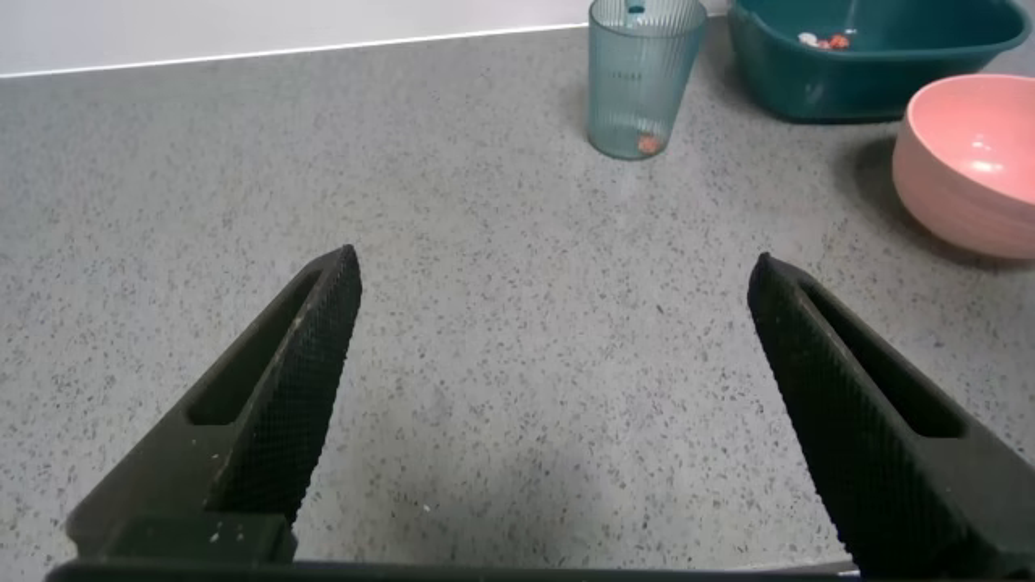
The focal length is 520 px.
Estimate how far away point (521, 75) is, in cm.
53.4
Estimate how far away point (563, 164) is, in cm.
44.1
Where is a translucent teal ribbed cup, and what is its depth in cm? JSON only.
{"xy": [634, 91], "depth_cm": 38.6}
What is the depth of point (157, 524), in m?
0.060
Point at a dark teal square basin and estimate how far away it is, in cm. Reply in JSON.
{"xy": [958, 29], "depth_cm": 44.9}
